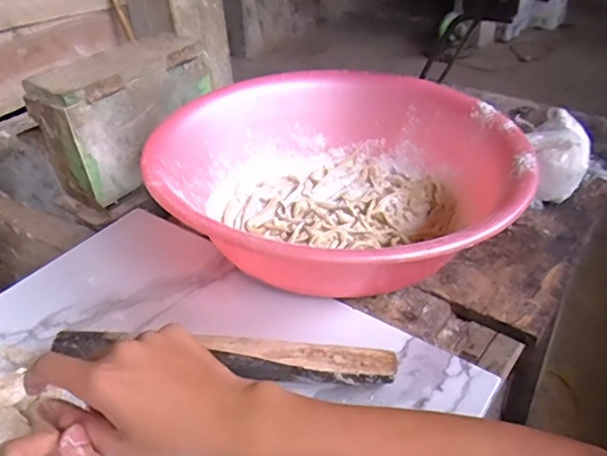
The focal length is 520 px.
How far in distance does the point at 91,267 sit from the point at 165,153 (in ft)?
0.521

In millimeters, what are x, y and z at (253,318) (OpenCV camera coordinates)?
(-51, 93, 534)

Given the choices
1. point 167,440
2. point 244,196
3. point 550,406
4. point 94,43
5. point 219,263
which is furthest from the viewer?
point 94,43

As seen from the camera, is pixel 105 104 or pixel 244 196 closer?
pixel 244 196

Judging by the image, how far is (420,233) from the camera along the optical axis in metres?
0.601

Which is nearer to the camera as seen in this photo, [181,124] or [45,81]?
[181,124]

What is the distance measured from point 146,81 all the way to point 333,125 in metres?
0.451

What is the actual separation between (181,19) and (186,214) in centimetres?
156.0

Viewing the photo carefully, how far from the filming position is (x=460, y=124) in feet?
2.176

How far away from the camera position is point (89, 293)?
0.574 meters

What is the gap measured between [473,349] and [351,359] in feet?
1.718

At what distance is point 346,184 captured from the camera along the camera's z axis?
0.705 meters

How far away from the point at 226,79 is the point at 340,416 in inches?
72.66

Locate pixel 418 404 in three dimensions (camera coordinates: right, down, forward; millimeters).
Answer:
(96, 147, 431)

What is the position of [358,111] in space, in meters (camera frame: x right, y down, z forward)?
(0.079, -0.168, 0.747)

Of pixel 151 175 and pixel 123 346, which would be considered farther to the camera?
pixel 151 175

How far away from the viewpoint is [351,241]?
1.896ft

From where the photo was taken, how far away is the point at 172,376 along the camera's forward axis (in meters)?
0.325

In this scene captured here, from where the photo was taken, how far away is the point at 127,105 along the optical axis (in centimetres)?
99.0

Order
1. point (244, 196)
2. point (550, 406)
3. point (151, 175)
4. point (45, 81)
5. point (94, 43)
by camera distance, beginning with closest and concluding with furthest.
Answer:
point (151, 175), point (244, 196), point (45, 81), point (550, 406), point (94, 43)

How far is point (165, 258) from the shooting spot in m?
0.606

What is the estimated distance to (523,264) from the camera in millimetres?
580

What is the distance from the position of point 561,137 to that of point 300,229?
0.340 meters
